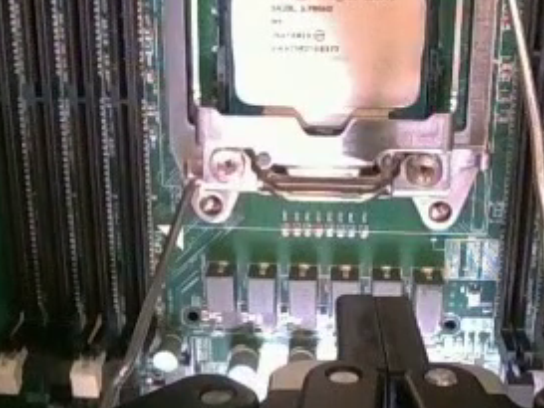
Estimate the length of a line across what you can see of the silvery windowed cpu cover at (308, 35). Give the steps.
Real size: about 8.2 cm
Edges: (161, 41), (522, 28)
Size in pixels = sqrt((522 - 161)^2 + (41 - 28)^2) = 361 px
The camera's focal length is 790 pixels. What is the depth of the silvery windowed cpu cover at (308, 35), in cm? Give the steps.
Depth = focal length * real size / size in pixels = 790 * 8.2 / 361 = 17.9 cm
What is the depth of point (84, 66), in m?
0.184
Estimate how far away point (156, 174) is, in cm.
19.3
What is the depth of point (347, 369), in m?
0.112
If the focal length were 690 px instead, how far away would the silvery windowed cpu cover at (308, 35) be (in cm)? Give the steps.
Depth = focal length * real size / size in pixels = 690 * 8.2 / 361 = 15.7 cm
